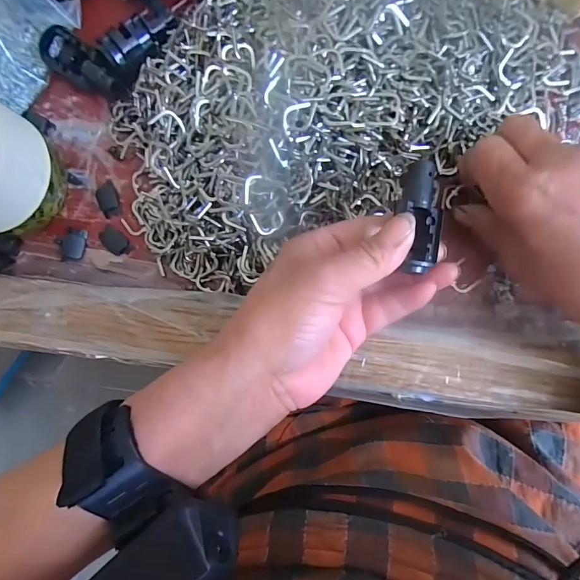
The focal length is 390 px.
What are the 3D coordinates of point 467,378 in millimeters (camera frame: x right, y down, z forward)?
(100, 50, 220)

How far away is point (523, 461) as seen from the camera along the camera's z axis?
29.1cm

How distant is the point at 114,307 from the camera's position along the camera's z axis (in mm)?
239

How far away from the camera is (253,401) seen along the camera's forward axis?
0.166 meters

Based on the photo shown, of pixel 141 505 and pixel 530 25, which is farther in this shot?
pixel 530 25

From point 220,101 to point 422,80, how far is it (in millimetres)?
110

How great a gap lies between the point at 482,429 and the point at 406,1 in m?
0.297

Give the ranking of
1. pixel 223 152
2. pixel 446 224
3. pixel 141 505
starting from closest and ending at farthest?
pixel 141 505 < pixel 223 152 < pixel 446 224

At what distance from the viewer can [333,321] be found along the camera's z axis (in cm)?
16.8

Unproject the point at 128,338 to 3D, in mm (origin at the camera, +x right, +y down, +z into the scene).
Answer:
(-99, 30, 236)

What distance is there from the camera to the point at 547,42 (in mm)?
238

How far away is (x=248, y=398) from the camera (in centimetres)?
16.5

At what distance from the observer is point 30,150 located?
22.5cm

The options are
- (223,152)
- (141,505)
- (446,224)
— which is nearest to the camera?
(141,505)

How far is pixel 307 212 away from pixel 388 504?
0.192 metres

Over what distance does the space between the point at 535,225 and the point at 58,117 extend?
305 mm

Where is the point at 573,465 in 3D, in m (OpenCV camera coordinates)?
(0.221, 0.138, 0.304)

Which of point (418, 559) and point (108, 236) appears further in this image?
point (108, 236)

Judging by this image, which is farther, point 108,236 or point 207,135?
point 108,236

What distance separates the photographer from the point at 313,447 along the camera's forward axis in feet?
1.038

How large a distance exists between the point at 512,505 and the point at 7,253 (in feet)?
1.261

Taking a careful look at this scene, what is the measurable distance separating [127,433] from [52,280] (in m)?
0.135

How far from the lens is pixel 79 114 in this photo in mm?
274
